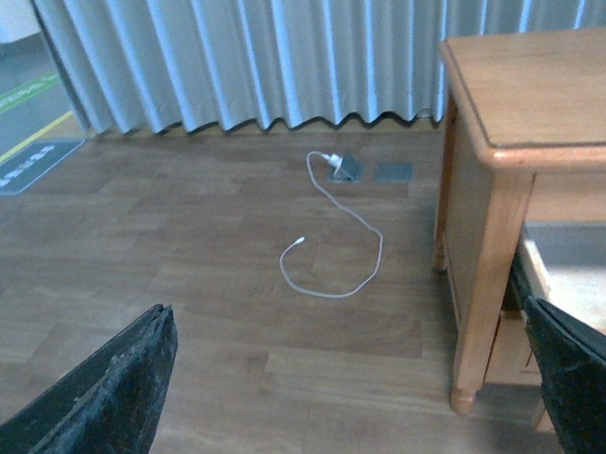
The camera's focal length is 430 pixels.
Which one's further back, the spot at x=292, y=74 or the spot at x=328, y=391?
spot at x=292, y=74
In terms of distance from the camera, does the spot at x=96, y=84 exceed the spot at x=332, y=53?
yes
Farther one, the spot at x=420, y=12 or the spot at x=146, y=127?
spot at x=146, y=127
